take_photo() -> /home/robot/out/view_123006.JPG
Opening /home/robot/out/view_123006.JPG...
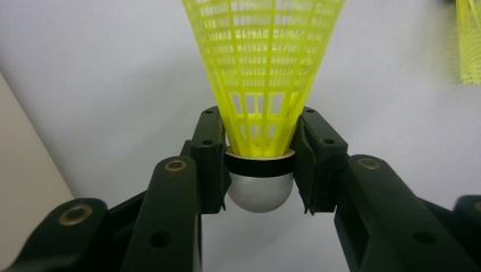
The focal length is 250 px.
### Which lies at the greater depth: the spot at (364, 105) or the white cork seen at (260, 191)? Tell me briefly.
The spot at (364, 105).

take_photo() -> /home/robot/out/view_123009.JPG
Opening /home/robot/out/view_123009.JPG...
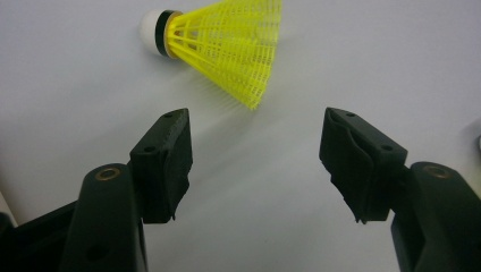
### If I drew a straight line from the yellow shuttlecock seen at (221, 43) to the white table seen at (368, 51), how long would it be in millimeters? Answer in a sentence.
They're about 116 millimeters apart.

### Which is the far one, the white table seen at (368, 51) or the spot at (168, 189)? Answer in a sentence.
The more distant is the white table seen at (368, 51).

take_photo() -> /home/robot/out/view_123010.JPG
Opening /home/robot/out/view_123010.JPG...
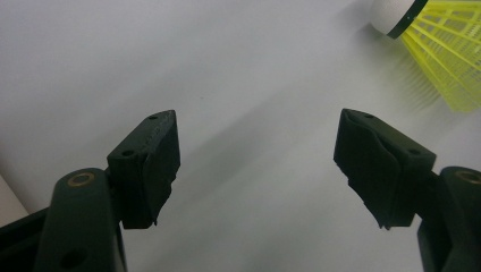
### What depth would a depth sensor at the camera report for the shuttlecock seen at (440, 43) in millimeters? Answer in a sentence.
Its depth is about 148 millimeters.

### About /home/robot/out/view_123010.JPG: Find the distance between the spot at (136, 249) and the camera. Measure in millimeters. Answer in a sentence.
I'd say 141 millimeters.

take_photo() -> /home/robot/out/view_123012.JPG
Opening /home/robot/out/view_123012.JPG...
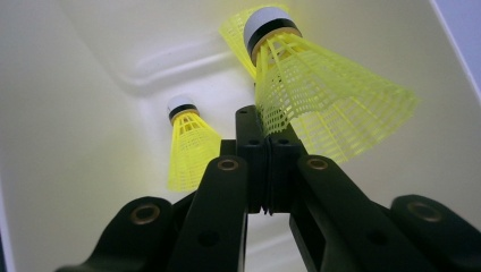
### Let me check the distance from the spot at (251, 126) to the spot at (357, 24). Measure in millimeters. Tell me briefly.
Just about 236 millimeters.

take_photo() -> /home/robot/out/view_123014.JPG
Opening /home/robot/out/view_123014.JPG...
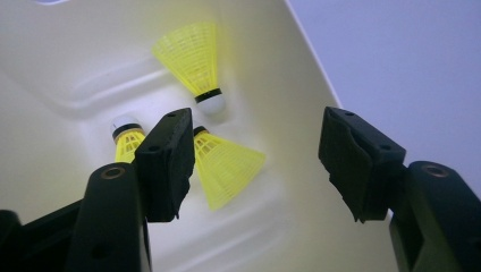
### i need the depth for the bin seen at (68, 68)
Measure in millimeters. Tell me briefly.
Looks like 248 millimeters.

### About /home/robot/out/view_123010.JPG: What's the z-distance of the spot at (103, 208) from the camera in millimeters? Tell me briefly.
60 millimeters from the camera.

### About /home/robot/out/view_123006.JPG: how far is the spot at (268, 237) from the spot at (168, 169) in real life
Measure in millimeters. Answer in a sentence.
My estimate is 105 millimeters.

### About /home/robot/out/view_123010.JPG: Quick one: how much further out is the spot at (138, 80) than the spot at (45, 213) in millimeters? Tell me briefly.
Around 85 millimeters deeper.

